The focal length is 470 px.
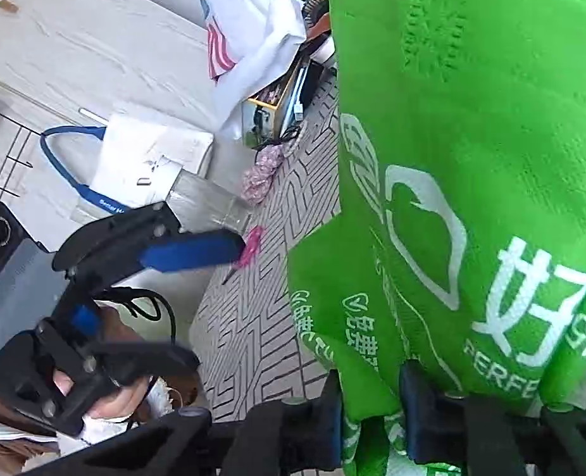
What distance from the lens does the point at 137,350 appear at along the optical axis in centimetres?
18.2

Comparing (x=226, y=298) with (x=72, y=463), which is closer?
(x=72, y=463)

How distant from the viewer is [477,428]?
0.256 ft

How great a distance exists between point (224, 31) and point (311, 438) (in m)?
0.60

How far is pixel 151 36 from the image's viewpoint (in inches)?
44.38

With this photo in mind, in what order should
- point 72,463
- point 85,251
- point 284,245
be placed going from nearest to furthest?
point 72,463, point 85,251, point 284,245

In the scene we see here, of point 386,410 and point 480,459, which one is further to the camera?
point 386,410

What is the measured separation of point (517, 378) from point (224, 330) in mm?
445

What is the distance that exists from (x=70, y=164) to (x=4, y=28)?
1.511 ft

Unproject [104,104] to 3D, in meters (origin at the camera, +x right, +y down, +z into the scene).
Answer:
(-0.479, -0.331, 1.087)

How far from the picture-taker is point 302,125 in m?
0.66

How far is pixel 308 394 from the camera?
0.839 feet

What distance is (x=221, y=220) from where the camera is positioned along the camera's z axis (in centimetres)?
67.3

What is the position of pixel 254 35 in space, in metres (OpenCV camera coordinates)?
(-0.054, -0.250, 0.549)

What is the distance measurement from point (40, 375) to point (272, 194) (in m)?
0.46

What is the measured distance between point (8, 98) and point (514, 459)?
1.28 m

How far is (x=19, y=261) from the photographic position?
263mm

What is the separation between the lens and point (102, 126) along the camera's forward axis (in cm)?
104.5

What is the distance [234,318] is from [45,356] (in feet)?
0.99

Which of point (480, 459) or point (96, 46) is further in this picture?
point (96, 46)

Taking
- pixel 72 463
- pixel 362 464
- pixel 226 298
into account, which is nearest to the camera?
pixel 72 463

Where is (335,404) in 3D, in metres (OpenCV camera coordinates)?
(0.009, 0.038, 0.104)

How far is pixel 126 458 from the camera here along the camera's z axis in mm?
74
